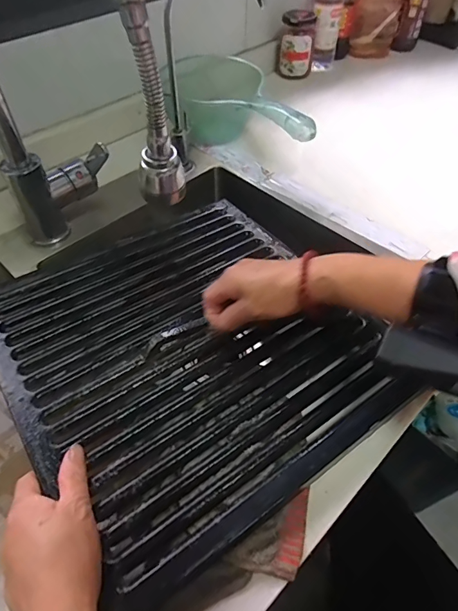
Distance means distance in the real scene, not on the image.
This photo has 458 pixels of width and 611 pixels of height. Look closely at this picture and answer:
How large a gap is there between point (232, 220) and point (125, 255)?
0.14 metres

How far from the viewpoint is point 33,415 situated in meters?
0.35

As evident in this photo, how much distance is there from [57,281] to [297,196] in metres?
0.33

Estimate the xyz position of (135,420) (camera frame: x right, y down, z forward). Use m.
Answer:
(-0.080, 0.098, 0.353)

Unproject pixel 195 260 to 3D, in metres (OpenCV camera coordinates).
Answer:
(-0.040, -0.053, 0.489)

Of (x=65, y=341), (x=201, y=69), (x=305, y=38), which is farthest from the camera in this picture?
(x=305, y=38)

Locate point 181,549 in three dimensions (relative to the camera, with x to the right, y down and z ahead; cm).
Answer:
(-3.3, 16.9, 28.8)

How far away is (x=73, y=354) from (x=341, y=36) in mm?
812

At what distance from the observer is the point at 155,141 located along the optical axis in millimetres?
315

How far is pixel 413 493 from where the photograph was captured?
92.9 cm

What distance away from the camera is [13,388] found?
368mm

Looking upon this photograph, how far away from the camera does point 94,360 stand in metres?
0.39

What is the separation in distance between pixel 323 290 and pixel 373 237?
0.23 metres

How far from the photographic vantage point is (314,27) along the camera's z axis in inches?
29.73

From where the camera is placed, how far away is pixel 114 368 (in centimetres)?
38.5

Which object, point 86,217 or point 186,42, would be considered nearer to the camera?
point 86,217

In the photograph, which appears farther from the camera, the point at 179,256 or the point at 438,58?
the point at 438,58

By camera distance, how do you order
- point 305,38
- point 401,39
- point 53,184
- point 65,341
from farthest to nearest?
point 401,39 → point 305,38 → point 53,184 → point 65,341

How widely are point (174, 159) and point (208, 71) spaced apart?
434 mm

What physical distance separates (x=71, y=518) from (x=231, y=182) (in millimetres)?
485

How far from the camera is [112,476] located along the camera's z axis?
31.9 centimetres

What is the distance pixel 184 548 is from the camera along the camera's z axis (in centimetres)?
28.8

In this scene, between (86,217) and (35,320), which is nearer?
(35,320)
